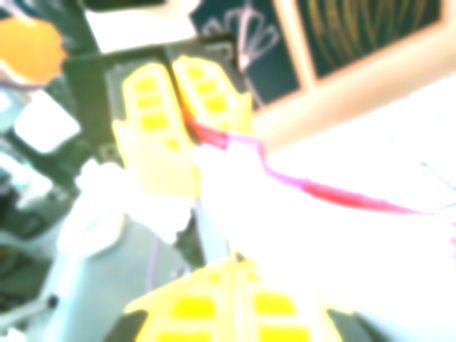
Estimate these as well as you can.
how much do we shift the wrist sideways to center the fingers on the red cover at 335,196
0.8 inches right.
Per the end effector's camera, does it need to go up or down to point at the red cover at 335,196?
Up.
